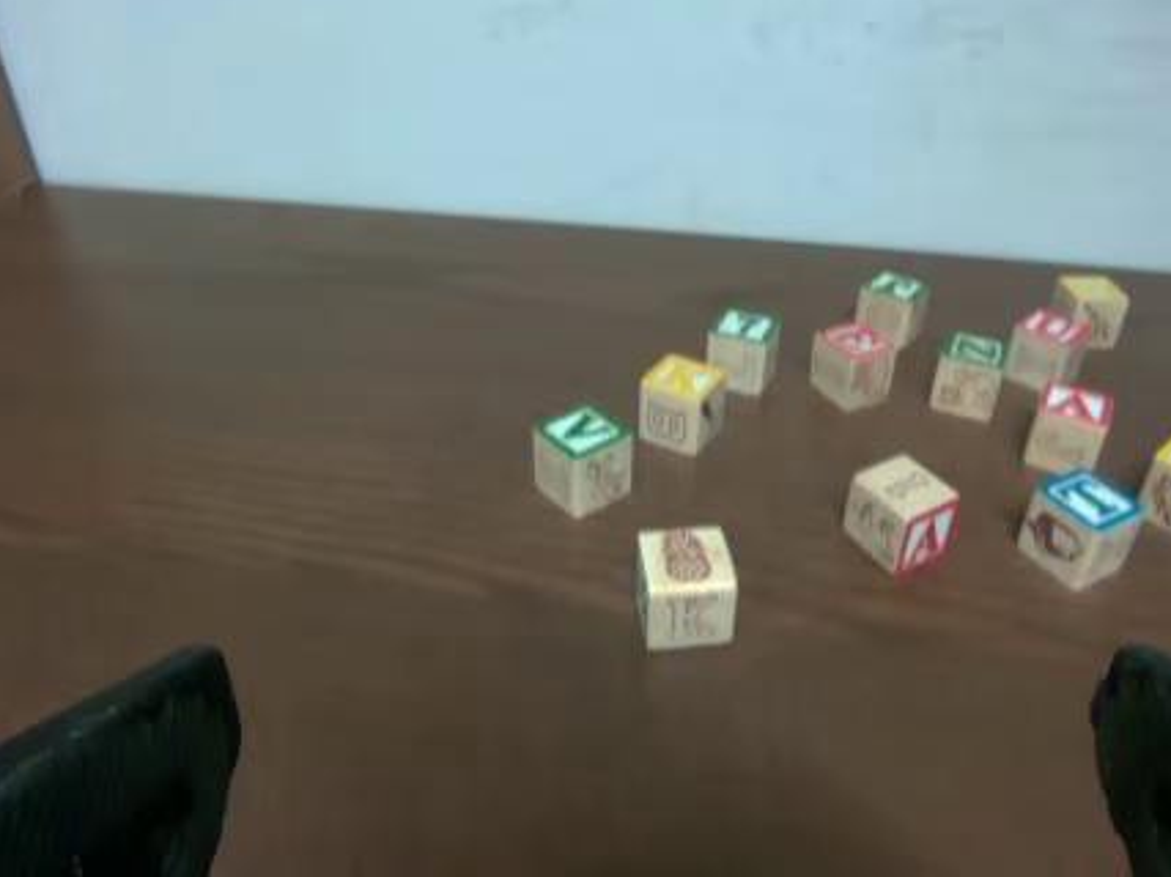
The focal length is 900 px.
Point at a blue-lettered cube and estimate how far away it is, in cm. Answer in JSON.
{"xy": [1081, 519], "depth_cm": 32.9}
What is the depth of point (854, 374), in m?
0.43
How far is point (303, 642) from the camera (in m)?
0.31
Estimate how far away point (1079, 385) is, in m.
0.47
